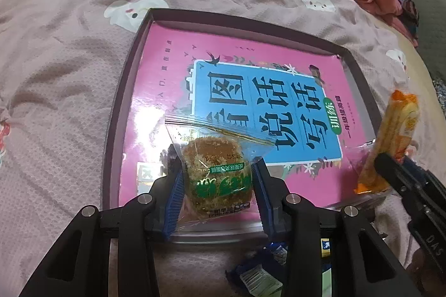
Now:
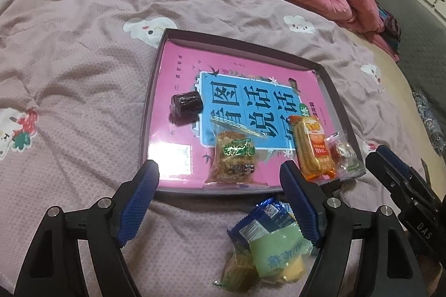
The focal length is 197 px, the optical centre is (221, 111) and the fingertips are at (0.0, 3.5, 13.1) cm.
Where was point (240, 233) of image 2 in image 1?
[241, 279]
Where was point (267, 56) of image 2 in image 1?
[282, 38]
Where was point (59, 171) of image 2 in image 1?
[26, 196]
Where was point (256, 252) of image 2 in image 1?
out of view
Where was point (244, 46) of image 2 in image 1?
[252, 26]
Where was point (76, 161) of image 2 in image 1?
[39, 187]
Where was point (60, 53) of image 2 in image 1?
[32, 53]
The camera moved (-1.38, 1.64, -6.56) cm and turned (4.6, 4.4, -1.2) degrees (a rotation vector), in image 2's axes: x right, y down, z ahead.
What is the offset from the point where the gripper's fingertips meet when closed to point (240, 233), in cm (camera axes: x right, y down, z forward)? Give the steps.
In image 1: (241, 279)
Lens distortion: too large to triangulate
Estimated depth ≈ 16.3 cm
Right of the camera ≈ 1.8 cm
Down from the camera ≈ 11.8 cm
Offset = (right, down, depth) - fingertips = (1.8, 11.8, 16.3) - (0.0, 3.5, 13.1) = (1.8, 8.3, 3.2) cm
Between the fingers? no
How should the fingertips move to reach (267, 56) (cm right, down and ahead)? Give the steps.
In image 1: (282, 38)
Lens distortion: small
With the camera's turn undone = (282, 38) rotated by (-4.6, -4.4, 1.2) degrees = (266, 58)
Shift in y = 58 - 56 = 2 px, too small to triangulate
Estimated depth ≈ 32.8 cm
Right of the camera ≈ 8.0 cm
Down from the camera ≈ -9.5 cm
Offset = (right, down, depth) - fingertips = (8.0, -9.5, 32.8) - (0.0, 3.5, 13.1) = (8.0, -13.0, 19.7) cm
Between the fingers? no
